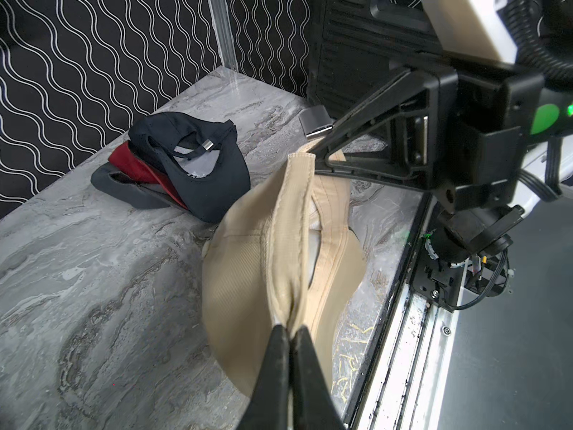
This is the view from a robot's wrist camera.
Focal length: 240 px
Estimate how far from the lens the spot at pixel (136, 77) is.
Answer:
0.605m
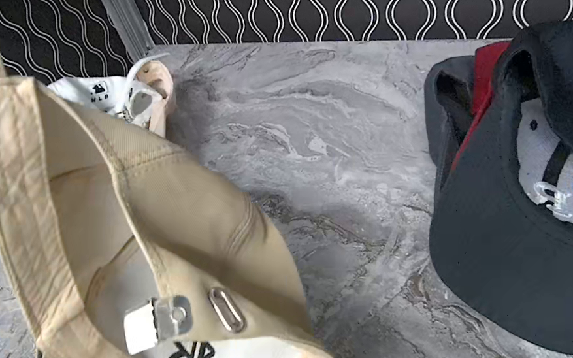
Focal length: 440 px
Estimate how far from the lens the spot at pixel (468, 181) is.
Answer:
0.340m
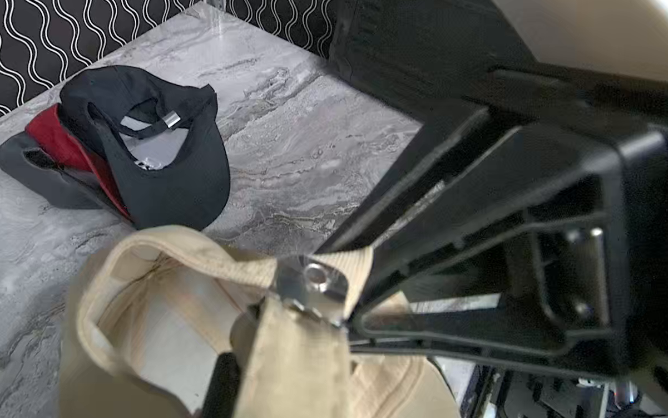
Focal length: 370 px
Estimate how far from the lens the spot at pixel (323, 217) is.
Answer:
0.496m
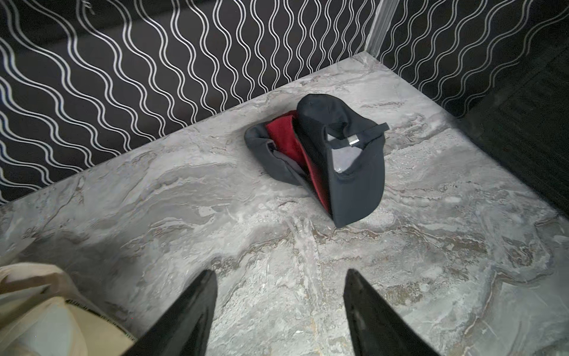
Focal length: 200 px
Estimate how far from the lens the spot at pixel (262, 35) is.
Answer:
0.460m
